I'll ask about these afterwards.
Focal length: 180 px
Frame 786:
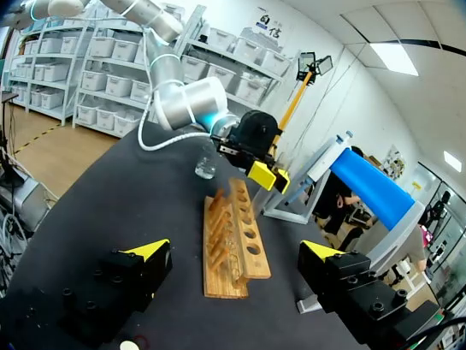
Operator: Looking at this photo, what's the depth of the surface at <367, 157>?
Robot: 271.7 cm
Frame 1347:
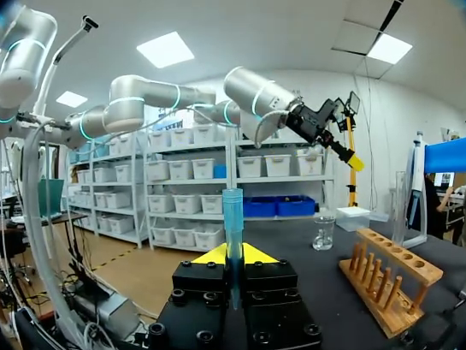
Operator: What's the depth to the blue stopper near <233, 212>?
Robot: 9.7 cm
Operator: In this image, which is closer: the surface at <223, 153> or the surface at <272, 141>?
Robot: the surface at <272, 141>
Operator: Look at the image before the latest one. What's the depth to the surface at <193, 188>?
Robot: 45.4 cm
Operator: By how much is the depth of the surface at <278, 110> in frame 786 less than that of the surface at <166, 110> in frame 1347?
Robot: 40.1 cm
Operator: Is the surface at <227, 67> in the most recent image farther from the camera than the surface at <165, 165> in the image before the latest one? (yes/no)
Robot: yes
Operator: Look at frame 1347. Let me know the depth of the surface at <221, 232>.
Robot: 216.1 cm
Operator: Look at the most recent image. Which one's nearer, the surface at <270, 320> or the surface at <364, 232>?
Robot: the surface at <270, 320>
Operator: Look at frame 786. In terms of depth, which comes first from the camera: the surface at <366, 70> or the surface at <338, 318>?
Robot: the surface at <338, 318>
